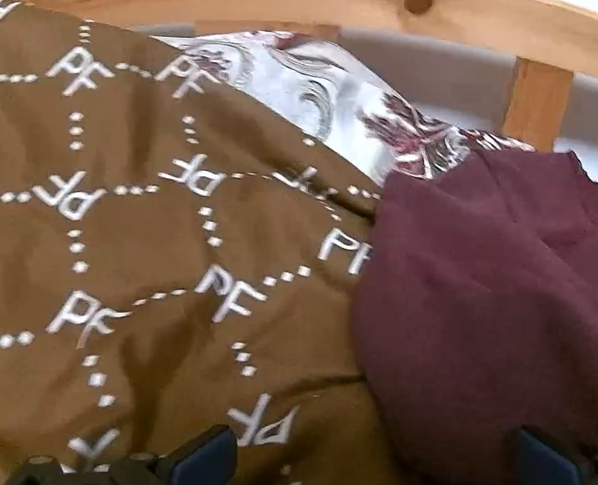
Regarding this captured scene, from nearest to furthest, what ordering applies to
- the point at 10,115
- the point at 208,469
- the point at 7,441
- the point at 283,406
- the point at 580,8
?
the point at 208,469
the point at 7,441
the point at 283,406
the point at 10,115
the point at 580,8

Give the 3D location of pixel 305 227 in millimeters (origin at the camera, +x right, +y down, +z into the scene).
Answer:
(3, -8, 242)

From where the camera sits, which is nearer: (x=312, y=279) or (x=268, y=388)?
(x=268, y=388)

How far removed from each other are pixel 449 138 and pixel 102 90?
0.783 ft

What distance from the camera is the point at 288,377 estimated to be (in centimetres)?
19.0

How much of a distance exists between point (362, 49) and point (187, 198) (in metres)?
0.206

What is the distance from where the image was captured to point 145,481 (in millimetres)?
82

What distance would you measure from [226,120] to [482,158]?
169 mm

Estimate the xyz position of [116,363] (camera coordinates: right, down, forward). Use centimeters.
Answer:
(-7.2, 4.4, 16.7)

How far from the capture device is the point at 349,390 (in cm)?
18.5

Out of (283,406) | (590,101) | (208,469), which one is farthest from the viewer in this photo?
(590,101)

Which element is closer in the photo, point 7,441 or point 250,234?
point 7,441

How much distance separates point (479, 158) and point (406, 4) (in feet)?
0.443

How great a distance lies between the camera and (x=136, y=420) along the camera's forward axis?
0.154 m

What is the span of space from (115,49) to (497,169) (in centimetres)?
25.2

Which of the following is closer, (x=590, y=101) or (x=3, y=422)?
(x=3, y=422)

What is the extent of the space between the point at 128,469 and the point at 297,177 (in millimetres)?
203

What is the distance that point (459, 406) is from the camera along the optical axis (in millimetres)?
148

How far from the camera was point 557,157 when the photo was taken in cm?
30.6

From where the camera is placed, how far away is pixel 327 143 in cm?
30.1

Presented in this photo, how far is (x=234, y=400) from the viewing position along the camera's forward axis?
0.181 meters

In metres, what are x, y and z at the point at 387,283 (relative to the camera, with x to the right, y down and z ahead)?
(0.037, 0.017, 0.193)

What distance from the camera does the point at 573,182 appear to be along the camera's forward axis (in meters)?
0.283
